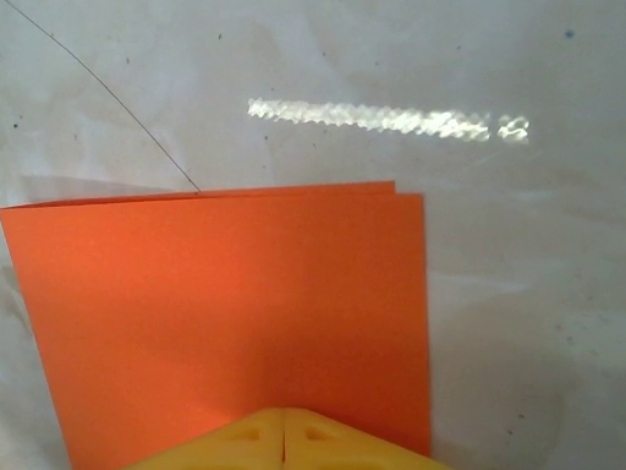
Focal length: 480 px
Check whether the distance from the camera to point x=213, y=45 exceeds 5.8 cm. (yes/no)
Yes

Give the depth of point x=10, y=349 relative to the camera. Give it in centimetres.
Approximately 13.8 cm

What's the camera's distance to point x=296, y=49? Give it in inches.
Approximately 2.9 in

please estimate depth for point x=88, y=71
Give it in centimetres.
Approximately 9.4 cm

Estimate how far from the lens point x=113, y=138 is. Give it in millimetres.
Approximately 95 mm

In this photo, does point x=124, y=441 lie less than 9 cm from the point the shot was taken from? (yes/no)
No

